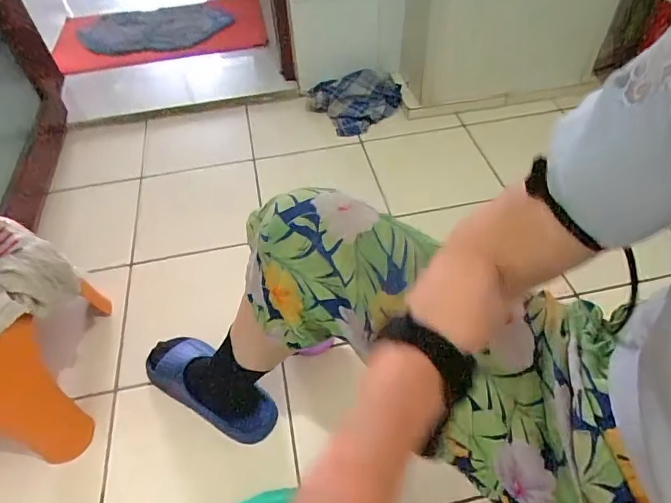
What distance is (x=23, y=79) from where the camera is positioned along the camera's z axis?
1171mm

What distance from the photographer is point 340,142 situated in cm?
122.4

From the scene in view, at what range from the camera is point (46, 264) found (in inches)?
28.00

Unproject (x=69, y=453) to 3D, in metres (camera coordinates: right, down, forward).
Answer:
(-0.431, 0.326, 0.751)

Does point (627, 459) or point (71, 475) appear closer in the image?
point (627, 459)

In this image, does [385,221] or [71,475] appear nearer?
[385,221]

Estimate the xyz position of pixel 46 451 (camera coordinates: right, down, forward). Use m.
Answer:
(-0.457, 0.317, 0.735)

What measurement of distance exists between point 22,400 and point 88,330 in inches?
9.84

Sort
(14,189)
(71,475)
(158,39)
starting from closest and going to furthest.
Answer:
(71,475) < (14,189) < (158,39)

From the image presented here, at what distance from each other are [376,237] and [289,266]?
9.4 centimetres

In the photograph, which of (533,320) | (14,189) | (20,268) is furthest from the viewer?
(14,189)

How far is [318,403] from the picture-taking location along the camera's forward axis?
31.58 inches

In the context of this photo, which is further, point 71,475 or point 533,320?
point 71,475

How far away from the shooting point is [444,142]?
1.267 metres

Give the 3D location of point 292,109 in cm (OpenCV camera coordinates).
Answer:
(-11.4, -38.2, 122.4)

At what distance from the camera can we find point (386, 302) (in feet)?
1.462

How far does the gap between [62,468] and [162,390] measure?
0.607ft

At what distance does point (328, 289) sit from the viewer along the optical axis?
46.4cm

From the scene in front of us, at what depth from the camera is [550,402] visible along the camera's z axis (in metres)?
0.400

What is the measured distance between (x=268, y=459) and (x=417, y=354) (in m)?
0.615

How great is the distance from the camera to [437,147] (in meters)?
1.278

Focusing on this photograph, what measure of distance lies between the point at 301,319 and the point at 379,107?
35.38 inches

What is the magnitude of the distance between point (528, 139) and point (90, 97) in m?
1.479
